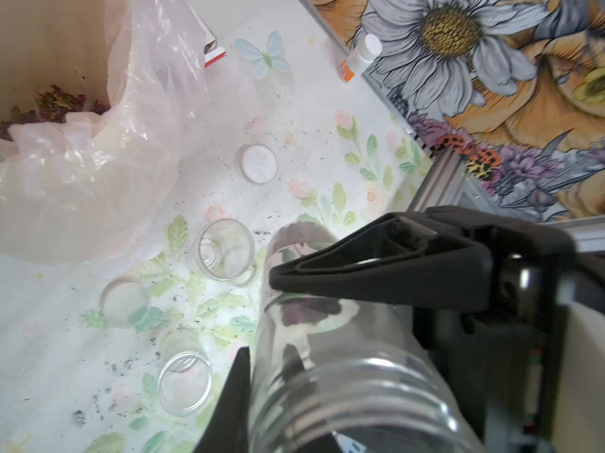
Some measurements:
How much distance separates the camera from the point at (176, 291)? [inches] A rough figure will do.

I'd say 14 in.

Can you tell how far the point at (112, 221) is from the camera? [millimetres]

The depth is 136 mm.

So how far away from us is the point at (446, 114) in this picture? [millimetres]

Approximately 648 mm.

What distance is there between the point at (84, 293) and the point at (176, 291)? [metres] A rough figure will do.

0.11 m or so.

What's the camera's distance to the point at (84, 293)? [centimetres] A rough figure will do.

Depth: 30 cm.

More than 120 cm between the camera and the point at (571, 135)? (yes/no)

No

